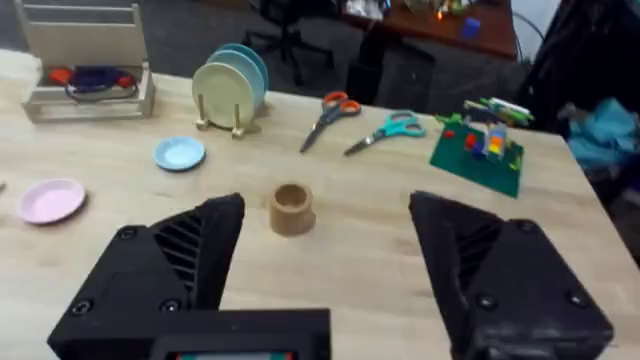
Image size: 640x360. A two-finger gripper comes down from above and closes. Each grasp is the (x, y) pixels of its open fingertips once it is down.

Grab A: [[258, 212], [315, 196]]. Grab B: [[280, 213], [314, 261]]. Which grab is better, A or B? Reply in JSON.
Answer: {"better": "A", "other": "finger_hits_object"}

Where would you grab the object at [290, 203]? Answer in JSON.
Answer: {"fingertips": [[262, 208], [318, 212]]}

